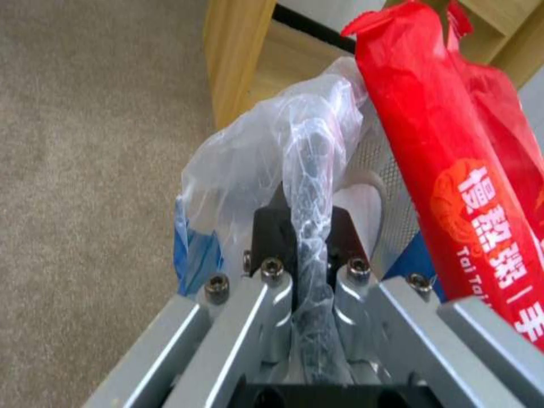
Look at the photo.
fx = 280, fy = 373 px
In the depth comparison of pixel x=386, y=96 and pixel x=484, y=336, the closer one is pixel x=484, y=336.
The estimated depth of pixel x=428, y=59 from the camera is 4.6 inches.
From the lens, pixel x=260, y=288 is about 3.2 inches away.
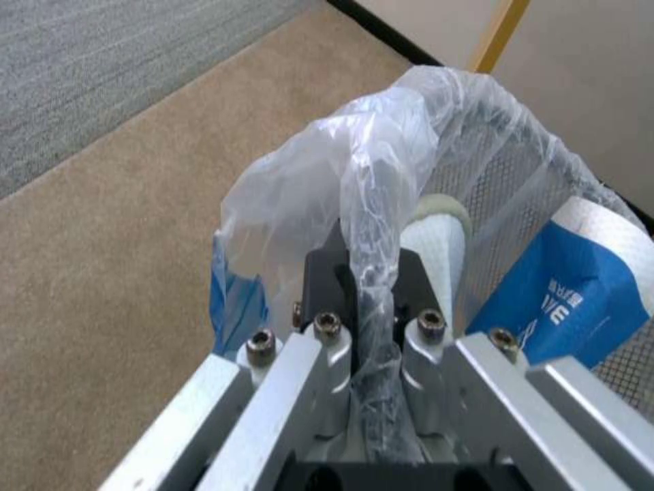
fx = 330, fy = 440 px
In the depth comparison of pixel x=595, y=330 and pixel x=444, y=439, the closer one is pixel x=444, y=439.
The estimated depth of the blue-white cup at x=571, y=299 from the camera is 6.4 inches.
From the lens, pixel x=85, y=35 is about 29.1 inches away.
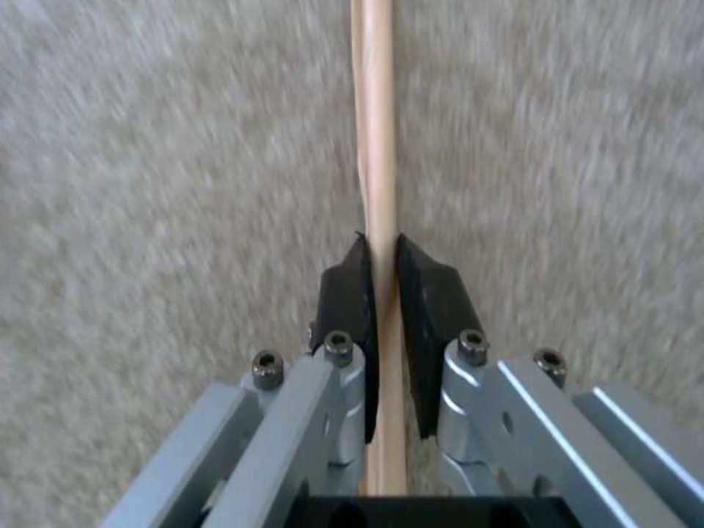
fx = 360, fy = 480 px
The estimated depth of the wooden stick at x=375, y=131 from the camera is 4.9 inches.
From the lens, pixel x=499, y=97 is about 5.3 inches away.
